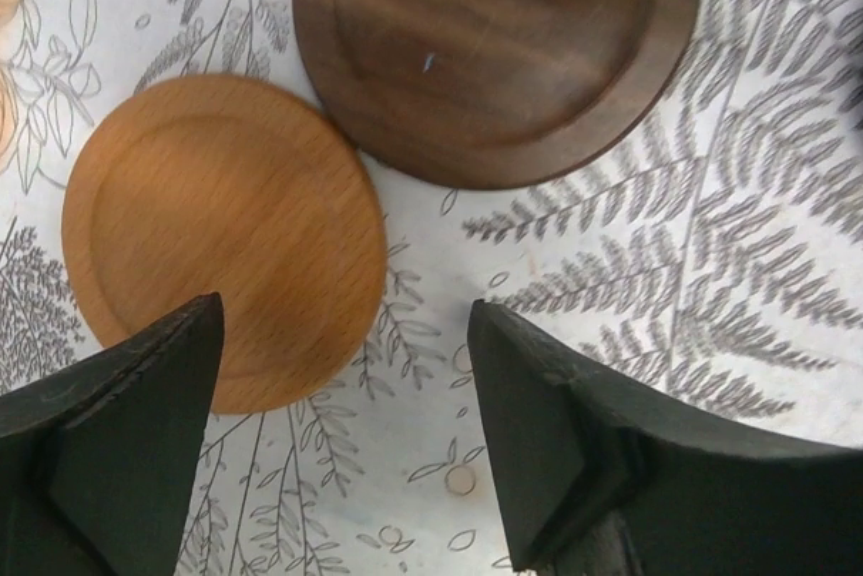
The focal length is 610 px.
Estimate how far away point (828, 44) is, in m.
0.130
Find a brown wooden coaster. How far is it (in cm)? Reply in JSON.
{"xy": [222, 201], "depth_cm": 15.8}
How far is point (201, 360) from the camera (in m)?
0.131
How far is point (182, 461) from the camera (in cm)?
11.6
